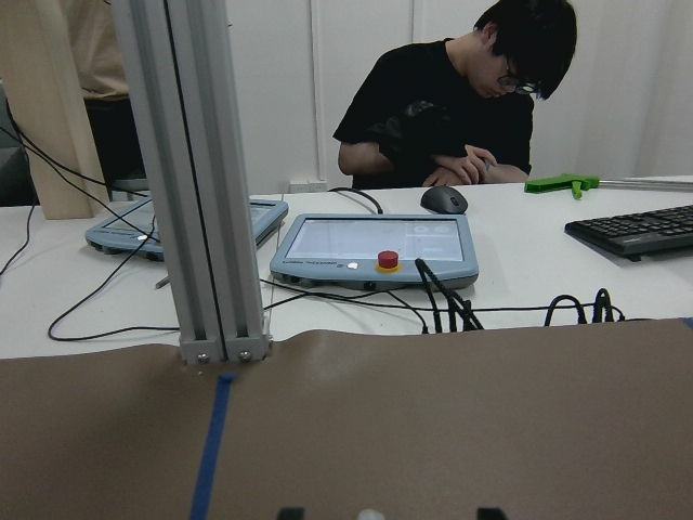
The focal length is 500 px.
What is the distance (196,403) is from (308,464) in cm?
10.2

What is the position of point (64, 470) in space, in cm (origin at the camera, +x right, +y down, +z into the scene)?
(-18.0, 13.5, 31.7)

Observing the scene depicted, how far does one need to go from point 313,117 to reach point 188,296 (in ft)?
6.61

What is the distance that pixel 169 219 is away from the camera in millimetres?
344

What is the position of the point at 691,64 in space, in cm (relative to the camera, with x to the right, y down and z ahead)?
(131.4, -74.0, 189.4)

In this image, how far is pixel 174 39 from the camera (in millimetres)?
296

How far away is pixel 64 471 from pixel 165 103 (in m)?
0.24

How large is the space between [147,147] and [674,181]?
1.16 meters

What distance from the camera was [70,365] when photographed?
1.349ft

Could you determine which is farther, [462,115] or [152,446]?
[462,115]

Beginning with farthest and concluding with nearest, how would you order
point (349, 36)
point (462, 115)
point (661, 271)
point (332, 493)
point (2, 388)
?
point (349, 36)
point (462, 115)
point (661, 271)
point (2, 388)
point (332, 493)

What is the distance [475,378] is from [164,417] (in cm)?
23.3

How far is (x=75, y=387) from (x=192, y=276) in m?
0.13

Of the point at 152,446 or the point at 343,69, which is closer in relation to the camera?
the point at 152,446

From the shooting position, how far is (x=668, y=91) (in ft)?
6.59

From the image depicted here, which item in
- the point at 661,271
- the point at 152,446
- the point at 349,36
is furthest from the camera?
the point at 349,36

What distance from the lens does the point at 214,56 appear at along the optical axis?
11.89 inches

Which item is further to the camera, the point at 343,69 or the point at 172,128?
the point at 343,69

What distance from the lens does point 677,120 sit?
6.518ft

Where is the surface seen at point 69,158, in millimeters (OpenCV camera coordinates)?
(-526, -189, 948)

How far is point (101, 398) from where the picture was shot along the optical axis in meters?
0.38

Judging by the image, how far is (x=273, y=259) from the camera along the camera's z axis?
74.8 centimetres

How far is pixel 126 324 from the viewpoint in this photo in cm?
65.7
